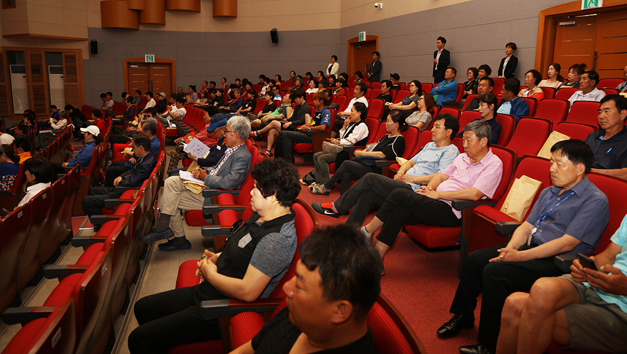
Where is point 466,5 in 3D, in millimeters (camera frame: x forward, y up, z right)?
(7785, 3202, 2862)

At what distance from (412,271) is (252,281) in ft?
5.08

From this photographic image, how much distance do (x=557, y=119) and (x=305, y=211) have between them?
354 cm

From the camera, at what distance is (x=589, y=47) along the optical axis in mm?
6207

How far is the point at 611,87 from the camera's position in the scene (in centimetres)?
542

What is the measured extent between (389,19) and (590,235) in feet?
30.1

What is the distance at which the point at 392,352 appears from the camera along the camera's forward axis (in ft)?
3.32

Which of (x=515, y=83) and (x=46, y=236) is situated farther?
(x=515, y=83)

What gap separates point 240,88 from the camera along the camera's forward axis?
38.6ft

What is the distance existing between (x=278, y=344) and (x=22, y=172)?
4596 mm

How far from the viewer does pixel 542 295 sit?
5.12ft

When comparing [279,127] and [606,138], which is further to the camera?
[279,127]

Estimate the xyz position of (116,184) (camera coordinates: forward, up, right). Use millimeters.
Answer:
(4121, -71, -1949)

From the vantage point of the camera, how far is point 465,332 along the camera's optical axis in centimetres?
213

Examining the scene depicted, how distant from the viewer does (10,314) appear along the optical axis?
1.57m

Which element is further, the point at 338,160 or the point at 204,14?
the point at 204,14

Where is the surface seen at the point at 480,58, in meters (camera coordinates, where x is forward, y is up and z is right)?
(7.63, 2.16, 3.06)

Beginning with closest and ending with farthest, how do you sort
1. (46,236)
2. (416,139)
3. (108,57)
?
(46,236) < (416,139) < (108,57)

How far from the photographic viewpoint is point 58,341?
3.92ft

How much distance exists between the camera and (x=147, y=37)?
559 inches

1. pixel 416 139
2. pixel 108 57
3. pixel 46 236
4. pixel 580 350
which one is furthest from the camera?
pixel 108 57

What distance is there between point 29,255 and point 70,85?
13.6 meters

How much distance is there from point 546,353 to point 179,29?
49.0ft
